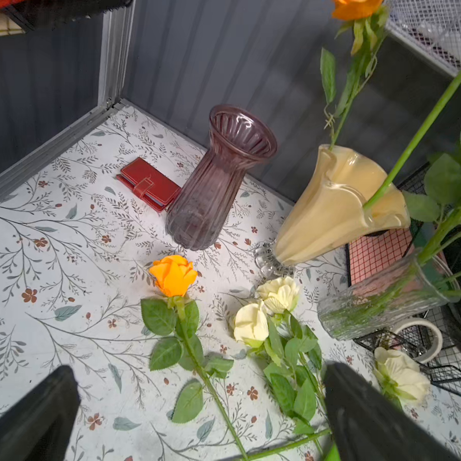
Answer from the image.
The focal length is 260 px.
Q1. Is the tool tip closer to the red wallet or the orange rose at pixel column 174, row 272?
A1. the orange rose

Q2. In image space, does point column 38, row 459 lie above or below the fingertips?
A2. below

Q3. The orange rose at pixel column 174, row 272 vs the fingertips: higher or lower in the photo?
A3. higher

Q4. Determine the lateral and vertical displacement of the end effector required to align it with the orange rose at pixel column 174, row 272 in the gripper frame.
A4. 0.034 m left, then 0.130 m down

